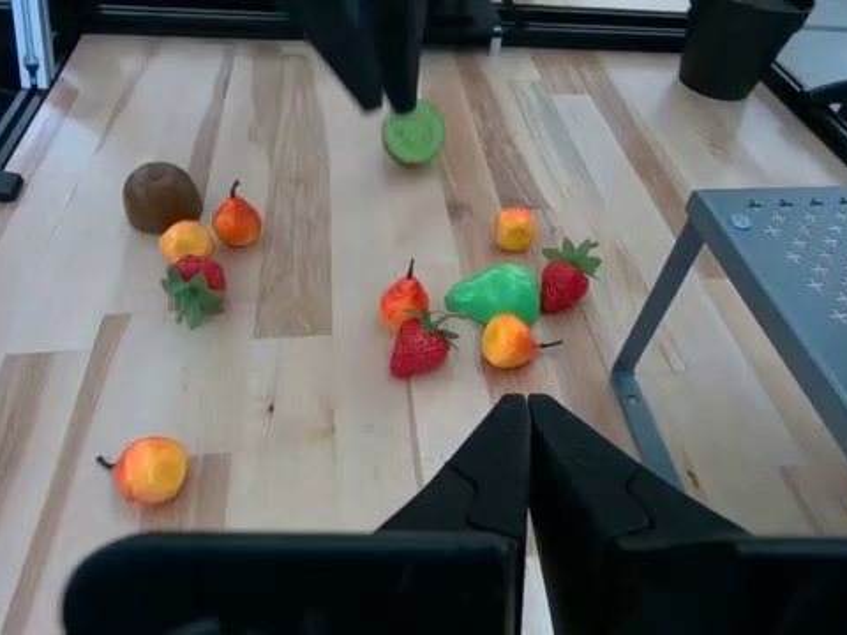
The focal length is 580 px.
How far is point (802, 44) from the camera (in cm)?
304.4
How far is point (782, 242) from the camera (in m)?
0.235
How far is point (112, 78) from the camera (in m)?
0.513
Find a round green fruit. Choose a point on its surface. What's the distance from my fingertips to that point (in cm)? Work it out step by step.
Where the fingertips would meet: at (529, 418), depth ~ 10.9 cm
Round green fruit: at (415, 134), depth ~ 45.6 cm
Ahead = object depth - fingertip depth = 45.6 - 10.9 = 34.7 cm
Right of the fingertips ~ -5.7 cm
Down from the fingertips ~ -16.6 cm
Distance = sqrt(ahead**2 + right**2 + down**2) = sqrt(34.7**2 + (-5.7)**2 + (-16.6)**2) = 38.9 cm
